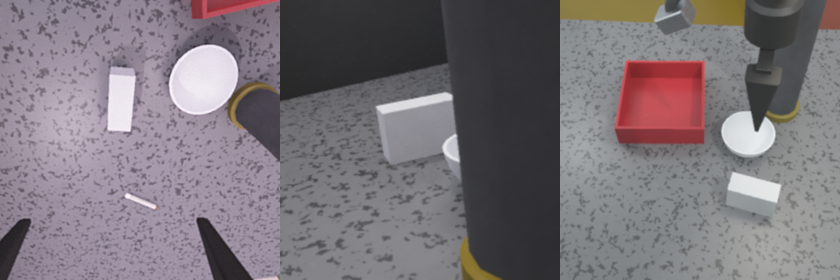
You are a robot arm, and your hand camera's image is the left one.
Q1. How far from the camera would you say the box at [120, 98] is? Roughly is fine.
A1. ~35 cm

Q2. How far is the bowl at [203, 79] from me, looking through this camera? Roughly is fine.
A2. ~41 cm

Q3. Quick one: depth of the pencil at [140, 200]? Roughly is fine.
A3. ~53 cm

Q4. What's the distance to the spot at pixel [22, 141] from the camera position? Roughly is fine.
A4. ~44 cm

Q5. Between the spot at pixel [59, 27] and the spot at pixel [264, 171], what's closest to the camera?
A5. the spot at pixel [59, 27]

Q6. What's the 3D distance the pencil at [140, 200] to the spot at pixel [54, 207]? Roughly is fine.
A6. ~21 cm

